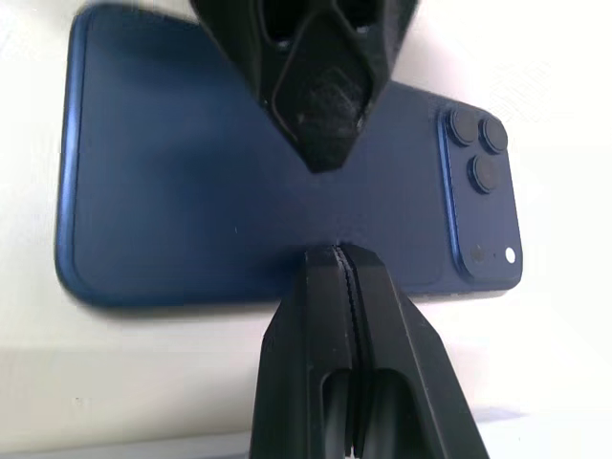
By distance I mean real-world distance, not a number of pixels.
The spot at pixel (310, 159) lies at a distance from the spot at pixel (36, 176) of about 0.061 m.
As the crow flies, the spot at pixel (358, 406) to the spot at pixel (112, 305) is 0.058 m.
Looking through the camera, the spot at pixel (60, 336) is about 0.083 m away.
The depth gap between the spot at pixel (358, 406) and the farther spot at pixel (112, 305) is 0.023 m.
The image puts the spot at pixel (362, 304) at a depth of 0.067 m.
